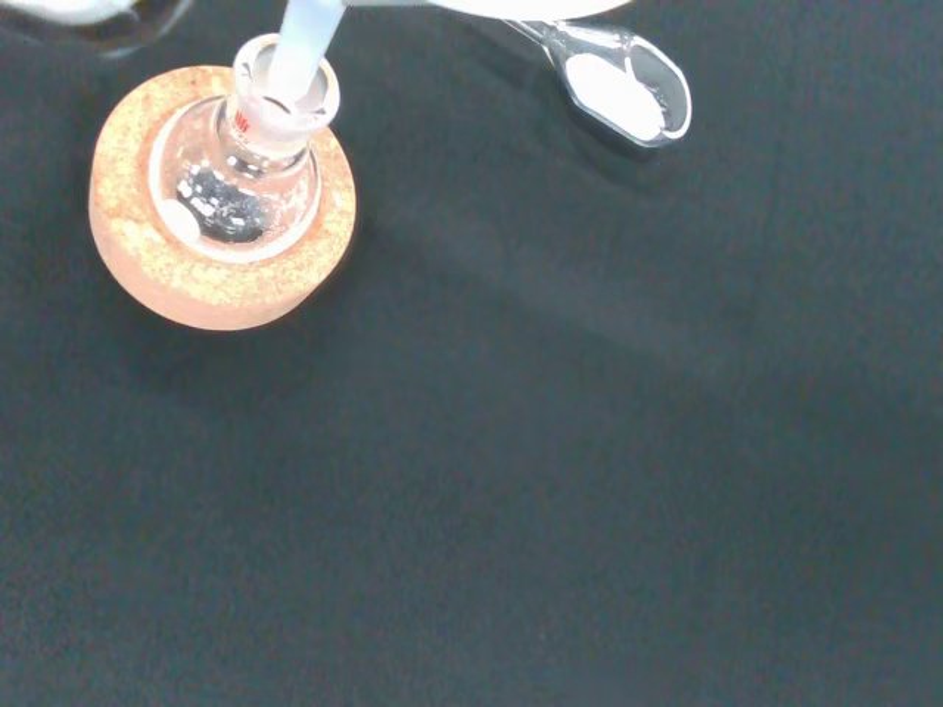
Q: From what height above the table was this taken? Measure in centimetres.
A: It's 30 cm up.
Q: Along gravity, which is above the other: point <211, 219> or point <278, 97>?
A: It's point <278, 97>.
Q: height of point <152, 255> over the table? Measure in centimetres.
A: It's 3 cm up.
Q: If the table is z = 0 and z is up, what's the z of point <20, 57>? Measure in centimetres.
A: It's 0 cm up.
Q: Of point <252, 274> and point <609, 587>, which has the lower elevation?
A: Point <609, 587> is lower.
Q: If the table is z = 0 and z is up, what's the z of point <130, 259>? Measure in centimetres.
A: It's 3 cm up.
